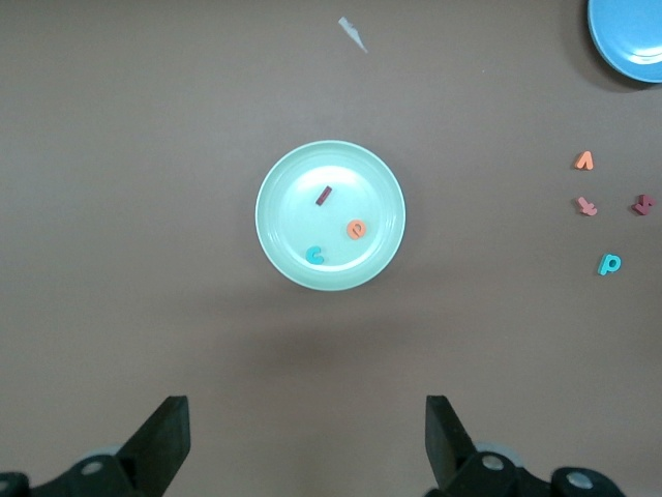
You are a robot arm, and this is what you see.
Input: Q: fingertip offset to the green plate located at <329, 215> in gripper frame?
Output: 0.3 cm to the right, 7.9 cm up and 38.9 cm forward.
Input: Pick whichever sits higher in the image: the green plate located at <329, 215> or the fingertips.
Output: The green plate located at <329, 215>.
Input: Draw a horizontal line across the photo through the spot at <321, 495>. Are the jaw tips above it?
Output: Yes.
